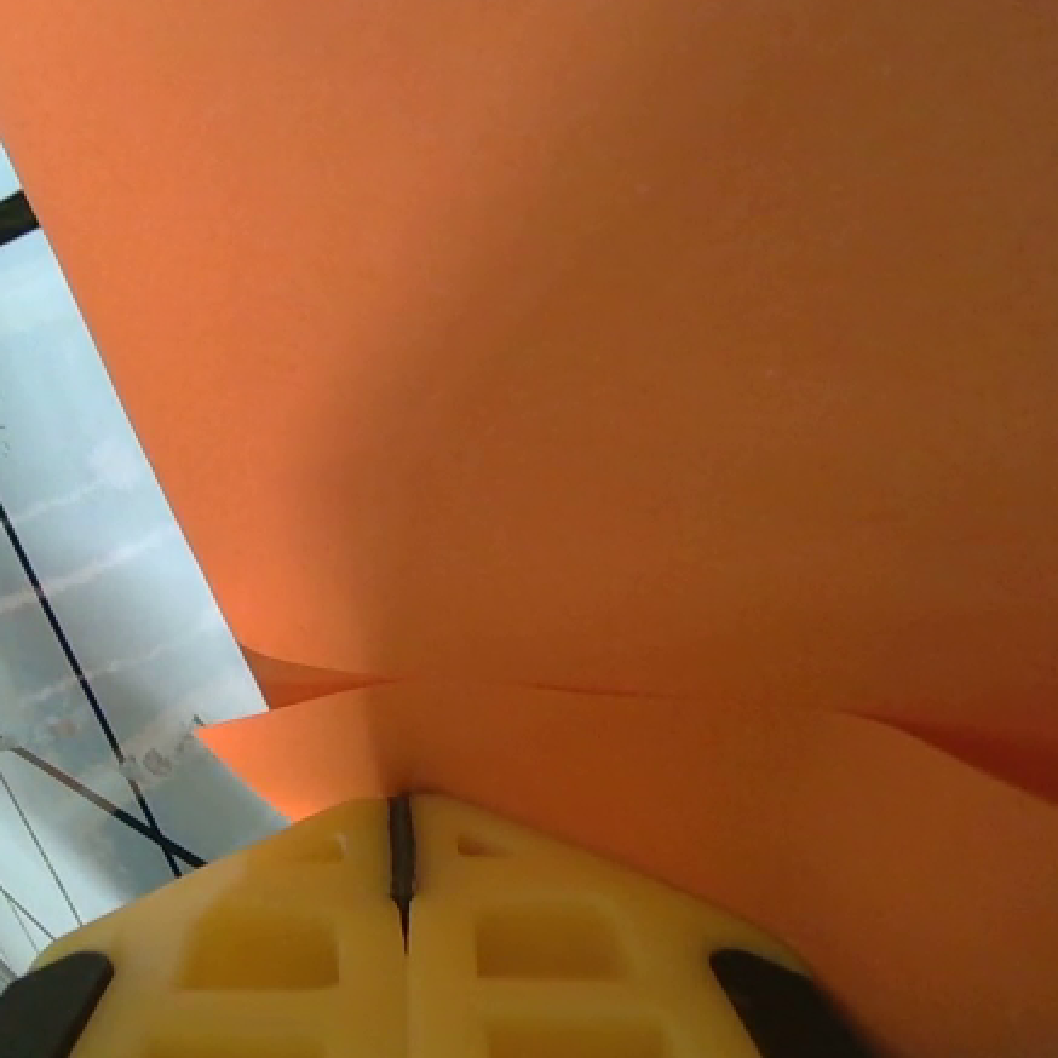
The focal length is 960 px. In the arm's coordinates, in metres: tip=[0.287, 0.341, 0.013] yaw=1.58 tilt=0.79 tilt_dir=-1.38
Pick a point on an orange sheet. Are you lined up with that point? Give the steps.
Orange sheet: at (981, 923)
Where the gripper would land if it went straight down: (431, 828)
Error right in the image ~ 0.041 m
Error up in the image ~ 0.031 m, ignoring height (the point only appears below the landing spot because of the viewpoint)
Image right, in the arm's axes = (cos(yaw), sin(yaw)) = (cos(1.58), sin(1.58)) = (-0.009, 1.000)
Image up, in the arm's axes = (-sin(yaw), cos(yaw)) = (-1.000, -0.009)
Move = error right * image right + error up * image up = 0.041 * (-0.009, 1.000) + 0.031 * (-1.000, -0.009) = (-0.031, 0.041) m
Target = tip + move = (0.287, 0.341) + (-0.031, 0.041) = (0.256, 0.382) m
Distance to move = sqrt((-0.031)**2 + 0.041**2) = 0.051 m
Lined up (within 0.02 m)? 0.051 >= 0.02, so no
